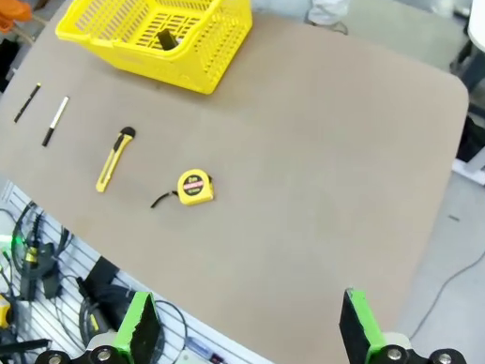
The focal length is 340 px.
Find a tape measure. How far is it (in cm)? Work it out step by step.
Location: (195, 189)
Edge pixels: (181, 174), (183, 203)
Size in pixels = sqrt((183 - 181)^2 + (203 - 174)^2) = 29 px
Actual size: about 5.3 cm
Distance from the camera = focal length * actual size / size in pixels = 340 * 5.3 / 29 = 62.1 cm
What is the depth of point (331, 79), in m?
0.590
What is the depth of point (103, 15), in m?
0.633
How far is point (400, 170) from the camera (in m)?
0.524
